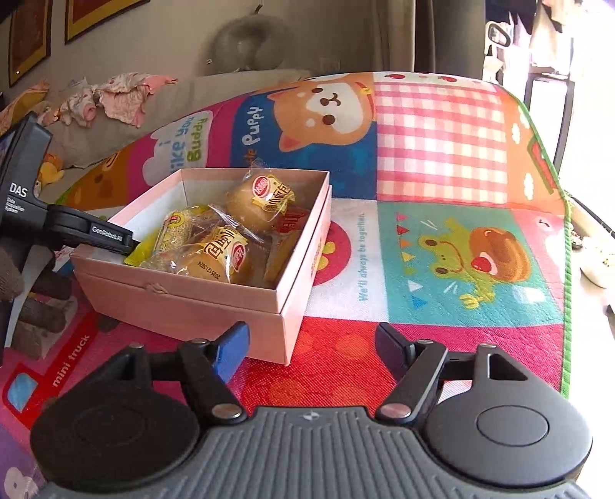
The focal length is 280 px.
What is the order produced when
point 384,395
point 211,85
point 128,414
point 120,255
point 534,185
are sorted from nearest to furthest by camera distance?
point 128,414 < point 384,395 < point 120,255 < point 534,185 < point 211,85

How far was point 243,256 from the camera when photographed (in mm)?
230

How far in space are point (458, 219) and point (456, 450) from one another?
13.30 inches

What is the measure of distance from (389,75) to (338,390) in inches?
16.91

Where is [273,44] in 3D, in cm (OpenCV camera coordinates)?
(-14.5, -81.6, 85.9)

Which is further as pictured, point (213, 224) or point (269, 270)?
point (213, 224)

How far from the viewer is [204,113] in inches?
15.61

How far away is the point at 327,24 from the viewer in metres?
0.862

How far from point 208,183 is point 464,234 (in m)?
0.318

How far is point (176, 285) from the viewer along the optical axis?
6.48 inches

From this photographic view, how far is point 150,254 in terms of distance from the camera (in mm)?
252

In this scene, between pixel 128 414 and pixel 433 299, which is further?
pixel 433 299

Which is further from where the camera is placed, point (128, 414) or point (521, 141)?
point (521, 141)

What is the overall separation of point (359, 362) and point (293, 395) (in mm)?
52

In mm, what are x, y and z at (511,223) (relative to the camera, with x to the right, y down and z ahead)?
(264, -48, 314)

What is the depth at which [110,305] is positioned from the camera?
0.200 metres

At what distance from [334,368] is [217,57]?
120.5 cm

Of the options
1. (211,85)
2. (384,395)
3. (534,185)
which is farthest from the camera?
(211,85)

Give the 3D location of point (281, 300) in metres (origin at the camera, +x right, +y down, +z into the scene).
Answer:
(-0.017, 0.022, 0.158)

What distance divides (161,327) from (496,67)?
1489 millimetres

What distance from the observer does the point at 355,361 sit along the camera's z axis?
0.633 ft

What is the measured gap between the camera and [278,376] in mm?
183

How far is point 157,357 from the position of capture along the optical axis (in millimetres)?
83
